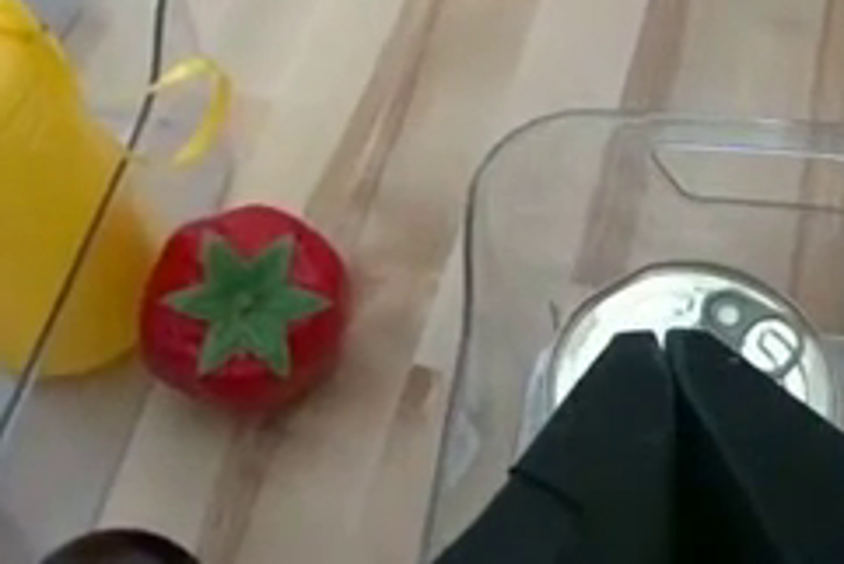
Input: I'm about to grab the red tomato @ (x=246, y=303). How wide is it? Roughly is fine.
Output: about 6 cm
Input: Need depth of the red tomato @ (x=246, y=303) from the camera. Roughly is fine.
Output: about 34 cm
